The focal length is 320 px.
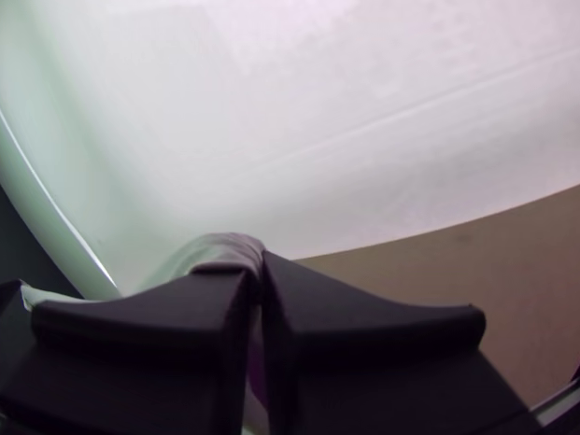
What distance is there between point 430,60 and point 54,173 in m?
1.205

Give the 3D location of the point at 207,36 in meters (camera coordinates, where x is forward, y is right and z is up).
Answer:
(0.508, -0.147, 0.331)

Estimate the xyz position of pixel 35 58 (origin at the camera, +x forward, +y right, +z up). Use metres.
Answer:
(0.653, -0.772, 0.464)

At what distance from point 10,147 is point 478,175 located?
1647 mm

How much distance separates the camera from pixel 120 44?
0.562 meters

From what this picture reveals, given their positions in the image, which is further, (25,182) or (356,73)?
(25,182)

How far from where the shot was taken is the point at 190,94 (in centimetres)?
59.5

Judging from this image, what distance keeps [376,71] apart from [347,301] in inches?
19.63

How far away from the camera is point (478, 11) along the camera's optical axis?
1.162 feet

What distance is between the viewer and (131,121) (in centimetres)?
68.3

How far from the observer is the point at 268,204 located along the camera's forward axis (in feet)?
2.302

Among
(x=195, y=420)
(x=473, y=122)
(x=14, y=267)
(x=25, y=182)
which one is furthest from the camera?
(x=14, y=267)

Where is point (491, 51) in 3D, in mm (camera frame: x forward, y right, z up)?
(385, 331, 246)

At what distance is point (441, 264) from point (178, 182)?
60.8 cm

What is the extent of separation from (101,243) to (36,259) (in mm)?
788

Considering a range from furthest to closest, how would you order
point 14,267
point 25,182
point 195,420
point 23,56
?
point 14,267, point 25,182, point 23,56, point 195,420

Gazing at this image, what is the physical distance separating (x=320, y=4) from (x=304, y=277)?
1.625ft

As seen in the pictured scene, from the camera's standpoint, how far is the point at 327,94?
1.703 feet

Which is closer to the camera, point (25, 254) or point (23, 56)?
point (23, 56)

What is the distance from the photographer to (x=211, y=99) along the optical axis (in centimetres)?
58.8

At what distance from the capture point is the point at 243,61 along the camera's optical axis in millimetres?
522

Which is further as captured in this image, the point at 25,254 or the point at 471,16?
the point at 25,254

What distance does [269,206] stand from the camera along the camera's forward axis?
2.305 ft
